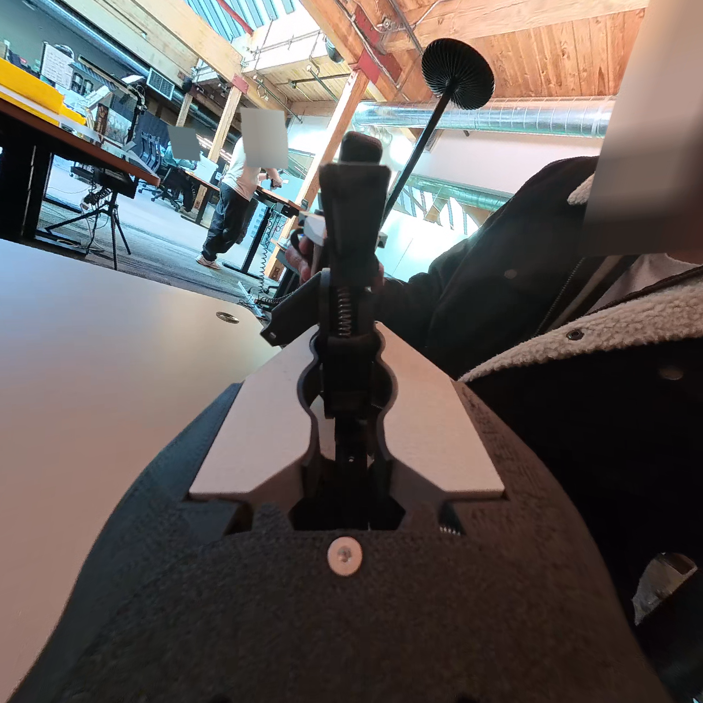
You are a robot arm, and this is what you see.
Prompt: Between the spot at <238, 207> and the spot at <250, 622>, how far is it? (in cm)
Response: 378.6

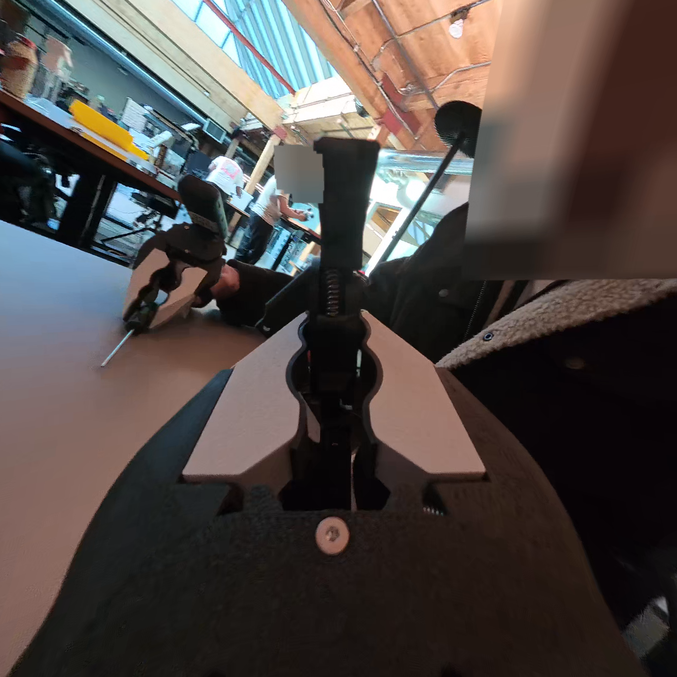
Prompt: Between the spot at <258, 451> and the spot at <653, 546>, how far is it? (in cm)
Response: 40.1

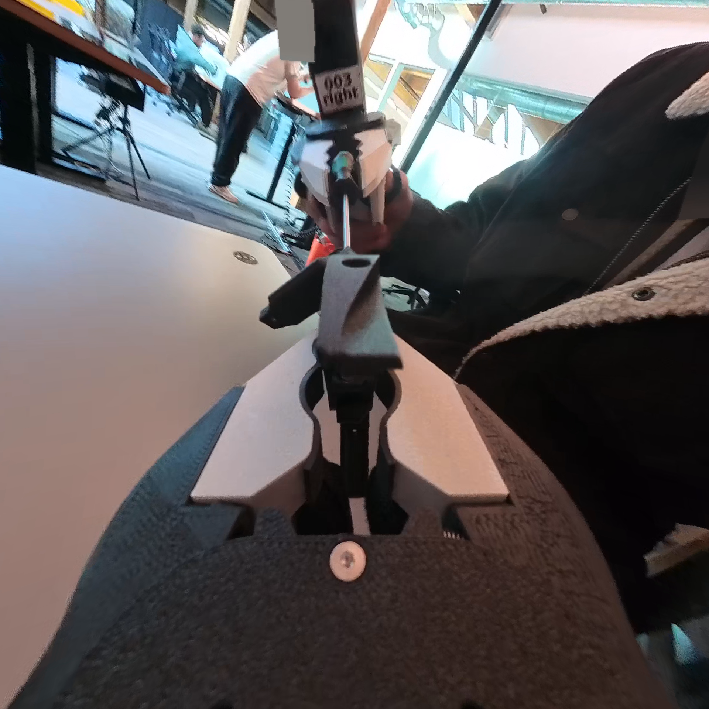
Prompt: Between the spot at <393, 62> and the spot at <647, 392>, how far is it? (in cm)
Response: 592.5

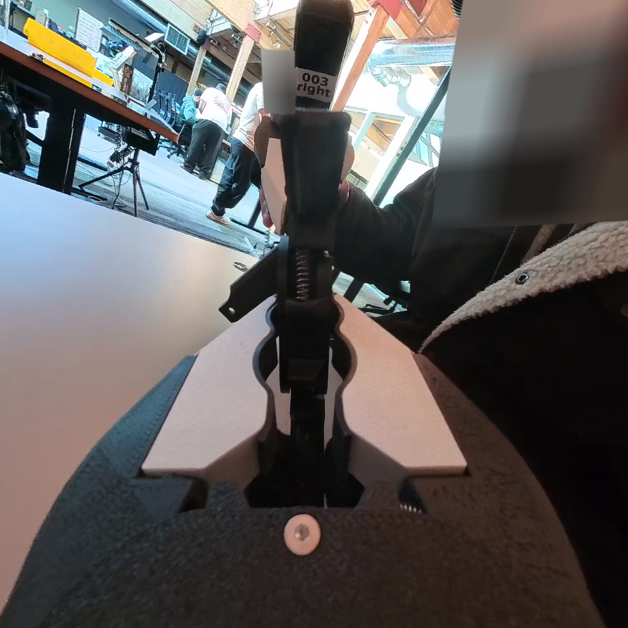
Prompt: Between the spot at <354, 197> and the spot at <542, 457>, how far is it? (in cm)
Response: 38.9

